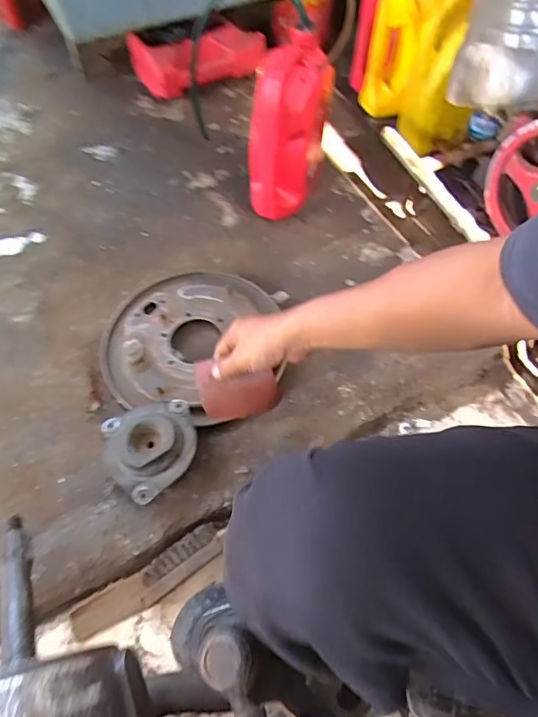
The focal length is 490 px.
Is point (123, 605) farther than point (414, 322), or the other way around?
point (123, 605)

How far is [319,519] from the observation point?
25.0 centimetres

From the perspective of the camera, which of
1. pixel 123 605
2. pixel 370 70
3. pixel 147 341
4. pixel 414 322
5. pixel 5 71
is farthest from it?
pixel 5 71

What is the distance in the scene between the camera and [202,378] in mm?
606

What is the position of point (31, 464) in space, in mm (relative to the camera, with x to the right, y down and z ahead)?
(-351, 157, 725)

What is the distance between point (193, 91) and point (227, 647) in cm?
108.5

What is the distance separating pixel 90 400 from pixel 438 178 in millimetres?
707

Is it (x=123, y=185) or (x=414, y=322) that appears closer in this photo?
(x=414, y=322)

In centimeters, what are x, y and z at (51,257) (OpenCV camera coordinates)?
(-40.9, -18.9, 92.9)

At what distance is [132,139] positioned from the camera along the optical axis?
109.6 cm

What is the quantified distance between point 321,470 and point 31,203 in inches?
38.41

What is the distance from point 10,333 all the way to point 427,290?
71.6 cm

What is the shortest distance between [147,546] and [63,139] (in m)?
0.905

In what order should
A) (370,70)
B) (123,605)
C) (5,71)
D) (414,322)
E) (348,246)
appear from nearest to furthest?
(414,322)
(123,605)
(348,246)
(370,70)
(5,71)

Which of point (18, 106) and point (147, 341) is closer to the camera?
point (147, 341)

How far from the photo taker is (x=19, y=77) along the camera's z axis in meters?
1.174

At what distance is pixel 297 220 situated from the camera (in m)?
0.979

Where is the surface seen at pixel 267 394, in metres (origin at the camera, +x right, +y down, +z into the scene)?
(-0.002, 0.043, 0.586)

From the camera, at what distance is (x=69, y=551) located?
2.152ft

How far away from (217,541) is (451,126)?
92.1 centimetres

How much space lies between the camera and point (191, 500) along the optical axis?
2.274ft

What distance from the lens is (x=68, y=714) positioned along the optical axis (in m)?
0.293

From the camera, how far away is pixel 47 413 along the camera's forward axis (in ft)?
2.532
